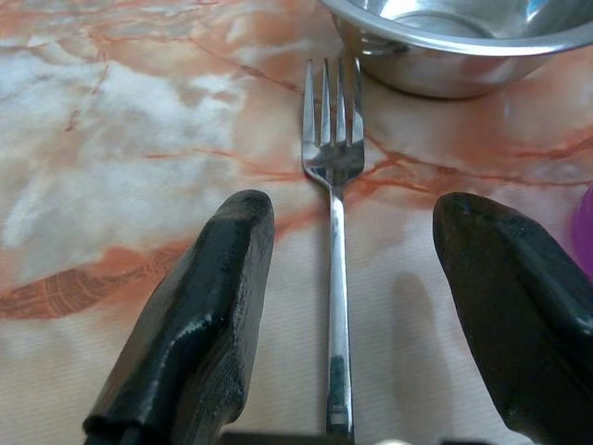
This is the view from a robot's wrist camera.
### I'd like the distance from the camera to the fork at (334,232). I need it in inches.
4.9 inches

### I'd like the distance from the camera to the spot at pixel (168,16). I need it in inches.
8.5 inches

### I'd like the distance from the camera to the spot at pixel (463,100). I need it in inches.
6.3 inches

### I'd like the distance from the camera to the spot at pixel (159,177). I need it in inches.
5.7 inches

